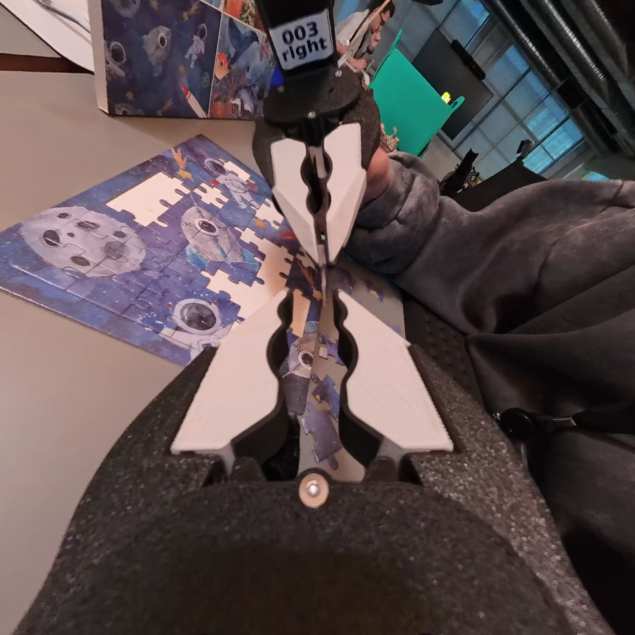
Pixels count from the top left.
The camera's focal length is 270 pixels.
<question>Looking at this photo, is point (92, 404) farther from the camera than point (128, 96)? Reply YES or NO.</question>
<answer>NO</answer>
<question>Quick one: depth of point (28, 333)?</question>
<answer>approx. 0.137 metres</answer>
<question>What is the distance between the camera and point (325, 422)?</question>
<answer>approx. 0.211 metres</answer>
